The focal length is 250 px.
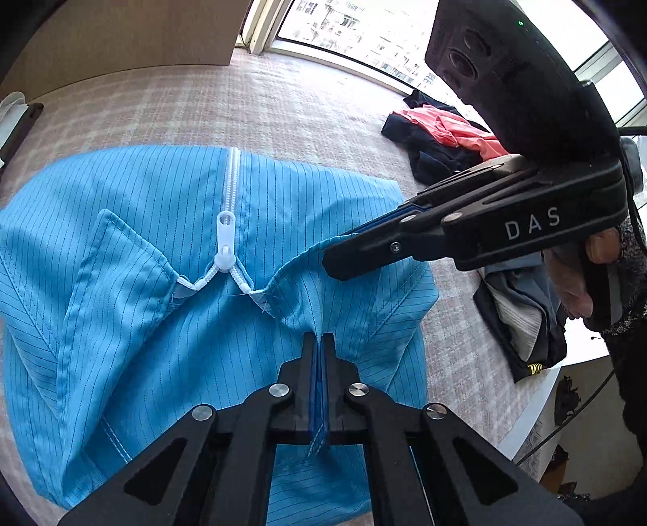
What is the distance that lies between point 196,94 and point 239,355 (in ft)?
0.948

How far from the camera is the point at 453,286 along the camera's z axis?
0.258 meters

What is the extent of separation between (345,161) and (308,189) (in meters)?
0.132

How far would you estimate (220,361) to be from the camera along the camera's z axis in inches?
4.44

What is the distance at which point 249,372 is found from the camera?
0.382 feet

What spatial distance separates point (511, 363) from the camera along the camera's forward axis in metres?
0.266

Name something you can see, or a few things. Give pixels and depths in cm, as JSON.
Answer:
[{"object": "blue striped jacket", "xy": [170, 259], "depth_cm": 10.8}, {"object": "pink checked bed", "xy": [283, 105], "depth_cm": 25.6}]

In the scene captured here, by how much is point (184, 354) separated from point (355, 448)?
104 millimetres

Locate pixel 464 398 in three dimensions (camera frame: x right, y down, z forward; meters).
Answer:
(0.156, 0.135, 0.209)

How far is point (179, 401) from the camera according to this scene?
97 millimetres

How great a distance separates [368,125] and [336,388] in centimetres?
35.6

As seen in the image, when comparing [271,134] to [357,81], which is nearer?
[271,134]

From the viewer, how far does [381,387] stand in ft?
0.473

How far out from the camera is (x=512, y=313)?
0.252 meters

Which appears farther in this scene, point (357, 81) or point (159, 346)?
point (357, 81)

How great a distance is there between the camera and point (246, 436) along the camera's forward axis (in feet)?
0.179

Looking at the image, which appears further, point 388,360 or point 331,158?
point 331,158

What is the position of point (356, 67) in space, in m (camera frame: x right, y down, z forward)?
(0.075, -0.432, 0.384)
